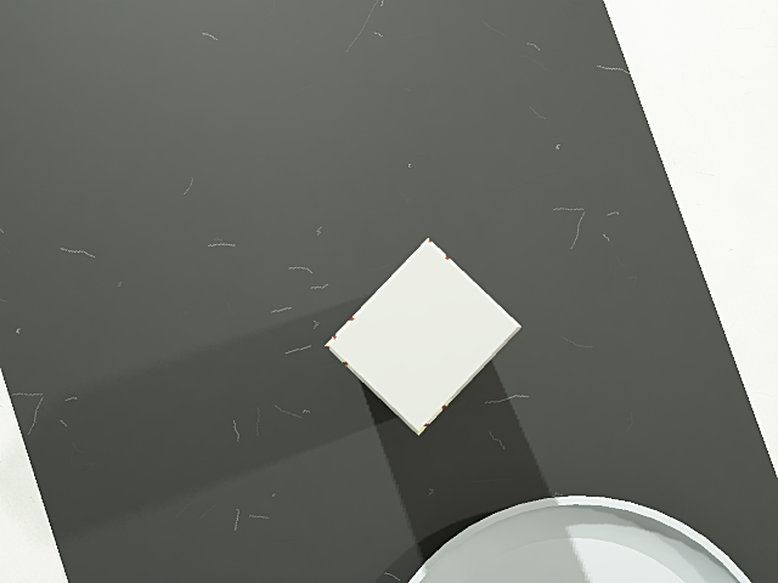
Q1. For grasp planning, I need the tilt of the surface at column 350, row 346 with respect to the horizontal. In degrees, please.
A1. 0

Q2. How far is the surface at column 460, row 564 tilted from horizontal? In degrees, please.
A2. 31

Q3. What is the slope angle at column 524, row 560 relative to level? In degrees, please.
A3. 0

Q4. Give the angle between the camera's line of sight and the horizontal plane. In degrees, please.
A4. 86

